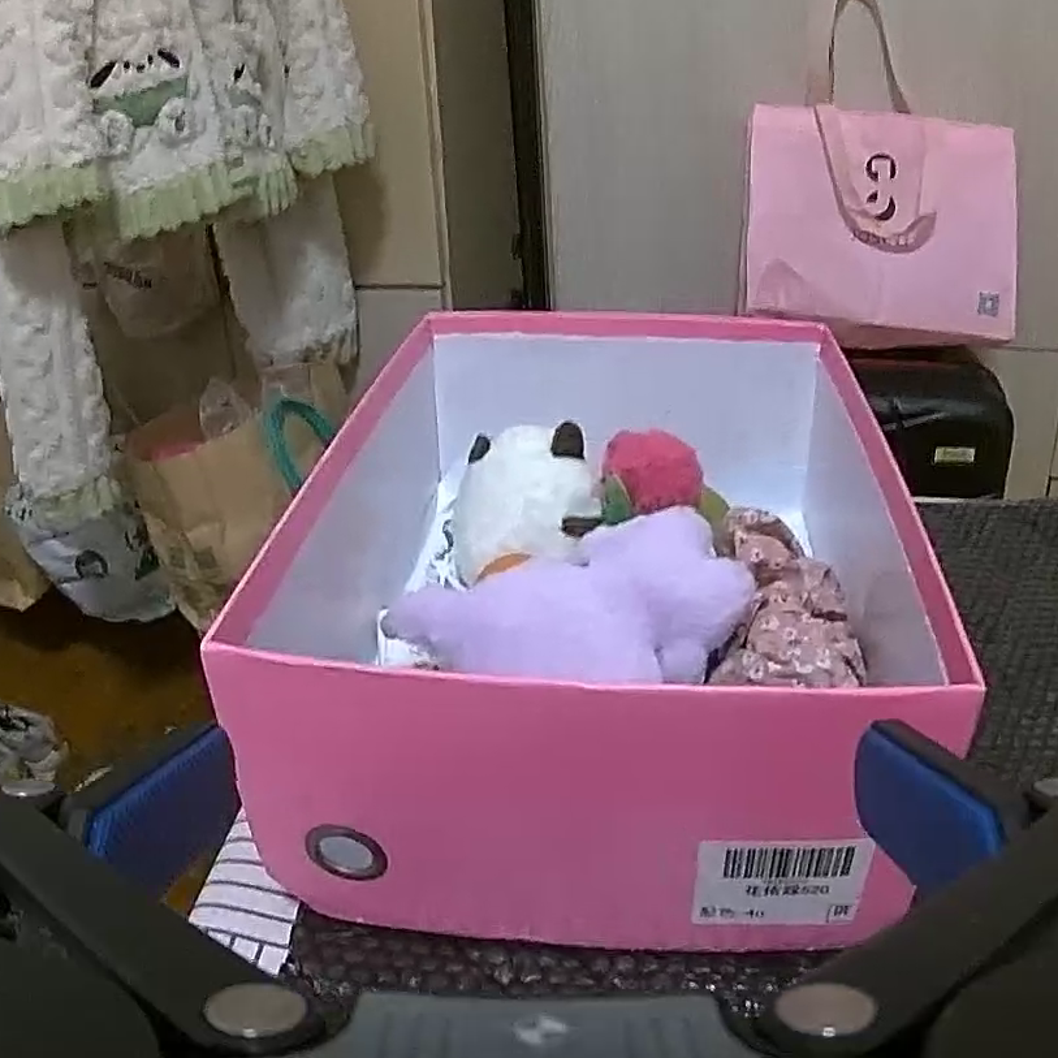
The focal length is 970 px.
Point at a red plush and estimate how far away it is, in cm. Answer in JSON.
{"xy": [653, 467], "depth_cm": 40.5}
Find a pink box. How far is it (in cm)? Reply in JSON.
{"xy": [523, 767], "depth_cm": 24.2}
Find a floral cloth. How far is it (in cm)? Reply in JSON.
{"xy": [784, 610], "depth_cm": 33.5}
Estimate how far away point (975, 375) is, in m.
1.022
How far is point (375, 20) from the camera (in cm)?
117.6
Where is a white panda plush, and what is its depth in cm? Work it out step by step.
Location: (523, 493)
Edge pixels: (449, 517), (595, 477)
Size in the image = √((595 - 449)² + (517 - 477)²) = 151 px
True size ≈ 6.7 cm
Depth = focal length · true size / size in the image = 970 · 6.7 / 151 = 43.0 cm
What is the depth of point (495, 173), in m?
1.405
